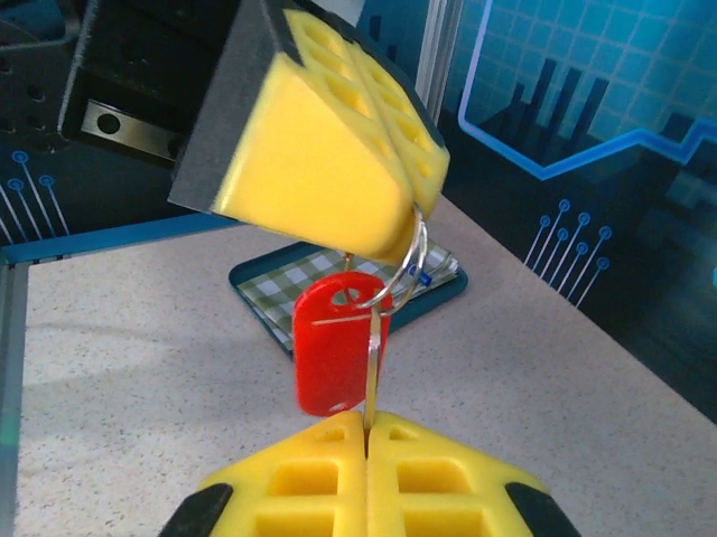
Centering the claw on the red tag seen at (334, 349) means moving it 0.7 centimeters to the left and 1.1 centimeters up.
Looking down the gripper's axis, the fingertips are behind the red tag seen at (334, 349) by 1.5 centimeters.
